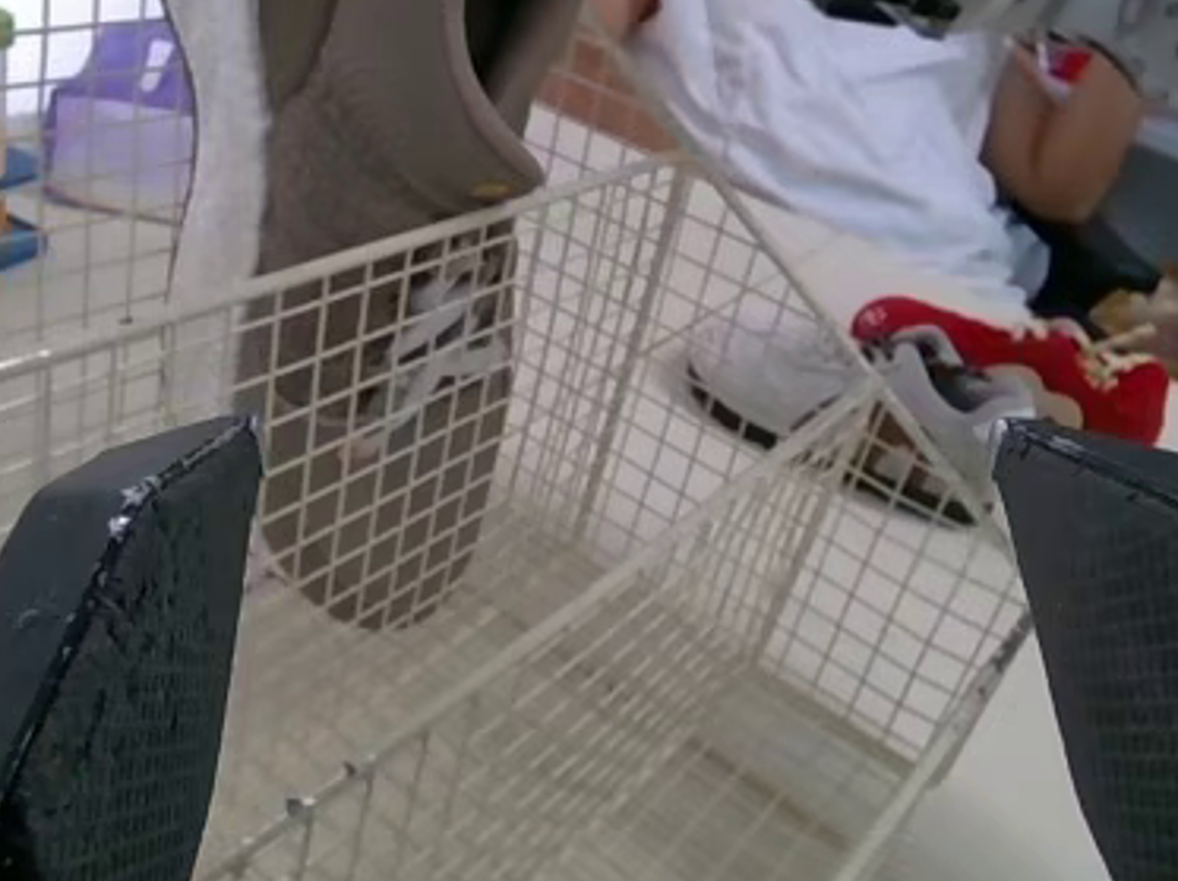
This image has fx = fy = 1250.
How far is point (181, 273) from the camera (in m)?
0.329
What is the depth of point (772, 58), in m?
1.061
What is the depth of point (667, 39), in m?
1.081
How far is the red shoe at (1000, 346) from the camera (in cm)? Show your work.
Real size ≈ 14.7 cm
Edge pixels: (883, 301), (1163, 409)
Apparent size = √((1163 - 883)² + (409 - 301)²) = 300 px
Distance from the camera = focal length · real size / apparent size = 1250 · 14.7 / 300 = 61.2 cm
